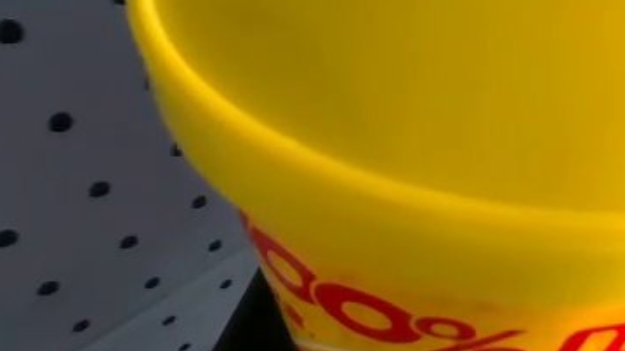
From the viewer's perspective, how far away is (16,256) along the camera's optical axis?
182 mm

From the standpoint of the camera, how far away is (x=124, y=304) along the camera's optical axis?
21.7cm

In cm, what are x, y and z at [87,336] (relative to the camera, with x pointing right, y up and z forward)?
(-7.9, -5.8, 21.3)

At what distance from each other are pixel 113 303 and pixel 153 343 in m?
0.031

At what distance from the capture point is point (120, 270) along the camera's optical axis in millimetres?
208

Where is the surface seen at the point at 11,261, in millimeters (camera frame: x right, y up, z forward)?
(-87, -26, 182)

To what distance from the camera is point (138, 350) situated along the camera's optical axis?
23.2 cm

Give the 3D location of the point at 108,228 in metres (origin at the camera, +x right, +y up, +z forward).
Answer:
(-0.065, -0.018, 0.196)

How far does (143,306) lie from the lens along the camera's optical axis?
0.733ft

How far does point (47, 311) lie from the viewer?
19.7cm

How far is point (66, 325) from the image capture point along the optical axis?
0.204 meters

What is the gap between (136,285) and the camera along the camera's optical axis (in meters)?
0.216

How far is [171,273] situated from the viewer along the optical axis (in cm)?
22.4
